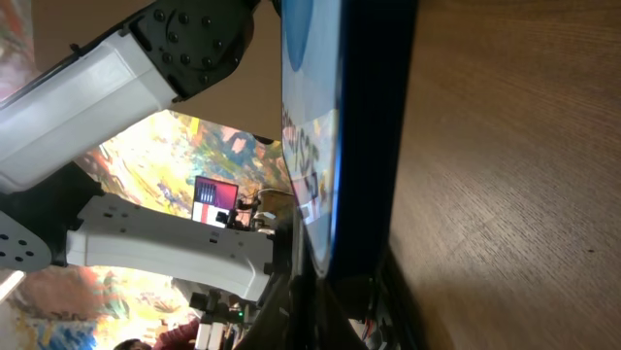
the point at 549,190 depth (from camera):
23.3 cm
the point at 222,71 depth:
21.6 cm
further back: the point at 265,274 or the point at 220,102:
the point at 220,102
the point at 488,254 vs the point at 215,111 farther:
the point at 215,111
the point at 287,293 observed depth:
7.8 cm
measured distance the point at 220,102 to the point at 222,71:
63.6 cm
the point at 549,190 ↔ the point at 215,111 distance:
75.0 cm
